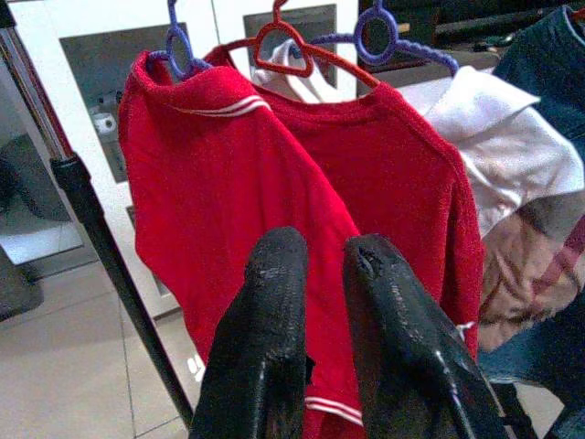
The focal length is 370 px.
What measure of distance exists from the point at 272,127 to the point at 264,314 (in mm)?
202

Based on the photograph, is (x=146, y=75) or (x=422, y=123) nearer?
(x=422, y=123)

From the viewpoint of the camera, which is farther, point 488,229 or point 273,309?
point 488,229

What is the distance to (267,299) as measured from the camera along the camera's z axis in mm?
66

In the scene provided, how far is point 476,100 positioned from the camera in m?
0.265

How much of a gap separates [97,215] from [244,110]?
8.75 inches

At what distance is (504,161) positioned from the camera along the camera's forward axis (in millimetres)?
278

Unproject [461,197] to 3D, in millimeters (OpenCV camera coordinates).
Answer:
(101, -13, 230)

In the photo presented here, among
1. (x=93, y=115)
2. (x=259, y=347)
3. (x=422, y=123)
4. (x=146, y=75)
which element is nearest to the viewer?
(x=259, y=347)

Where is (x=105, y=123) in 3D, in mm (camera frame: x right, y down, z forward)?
(-409, -200, 791)

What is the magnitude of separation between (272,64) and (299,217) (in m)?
0.144

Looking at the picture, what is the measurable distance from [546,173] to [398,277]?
0.833 ft

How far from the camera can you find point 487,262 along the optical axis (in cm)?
32.0

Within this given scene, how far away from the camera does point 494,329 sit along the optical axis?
36.0 centimetres

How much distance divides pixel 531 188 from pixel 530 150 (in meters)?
0.029

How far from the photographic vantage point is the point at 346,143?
0.274 m

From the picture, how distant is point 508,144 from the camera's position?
27.3 centimetres

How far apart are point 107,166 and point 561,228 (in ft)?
2.663

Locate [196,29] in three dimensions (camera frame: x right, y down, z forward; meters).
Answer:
(-0.209, -0.388, 0.765)

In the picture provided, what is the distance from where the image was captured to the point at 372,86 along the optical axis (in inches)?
9.72

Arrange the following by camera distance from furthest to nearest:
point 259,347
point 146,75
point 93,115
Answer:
point 93,115, point 146,75, point 259,347

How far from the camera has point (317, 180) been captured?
0.236 m

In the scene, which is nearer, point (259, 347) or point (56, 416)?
point (259, 347)
